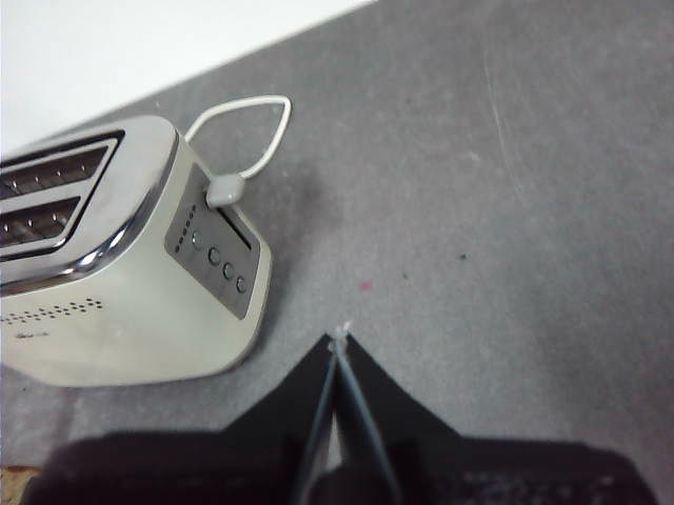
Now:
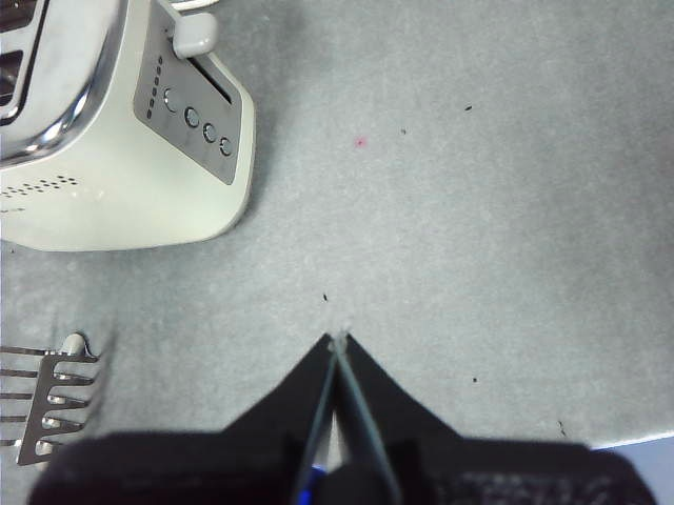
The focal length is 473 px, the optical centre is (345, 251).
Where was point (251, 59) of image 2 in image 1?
[273, 219]
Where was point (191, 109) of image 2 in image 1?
[214, 250]
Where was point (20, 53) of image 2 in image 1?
[78, 198]
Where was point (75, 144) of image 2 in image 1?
[107, 269]
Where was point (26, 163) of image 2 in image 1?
[61, 284]
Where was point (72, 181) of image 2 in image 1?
[98, 304]
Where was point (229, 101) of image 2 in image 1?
[249, 247]
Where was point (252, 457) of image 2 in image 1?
on the gripper
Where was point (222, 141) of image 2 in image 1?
[239, 279]
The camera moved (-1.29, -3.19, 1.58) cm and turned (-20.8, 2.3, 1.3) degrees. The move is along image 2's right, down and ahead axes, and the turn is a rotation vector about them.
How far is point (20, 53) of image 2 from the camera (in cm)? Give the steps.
In image 1: (78, 198)
Lens distortion: small
Corrected for the turn = (78, 198) rotated by (20.8, -2.3, -1.3) degrees = (16, 12)
Disparity in y = 12 - 53 = -41 px
Pixels from centre = 12 - 251 = -239 px
Depth = (focal length * move down - pixels from centre * move ahead) / disparity = (473 * (-3.19) - (-239) * 1.58) / (-41) = (-1508.87 - (-377.62)) / (-41) = -1131.25 / (-41) = 27.6 cm
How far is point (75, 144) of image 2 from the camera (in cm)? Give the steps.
In image 1: (107, 269)
Lens distortion: small
Corrected for the turn = (107, 269) rotated by (20.8, -2.3, -1.3) degrees = (68, 96)
Disparity in y = 96 - 144 = -48 px
Pixels from centre = 96 - 251 = -155 px
Depth = (focal length * move down - pixels from centre * move ahead) / disparity = (473 * (-3.19) - (-155) * 1.58) / (-48) = (-1508.87 - (-244.9)) / (-48) = -1263.97 / (-48) = 26.3 cm
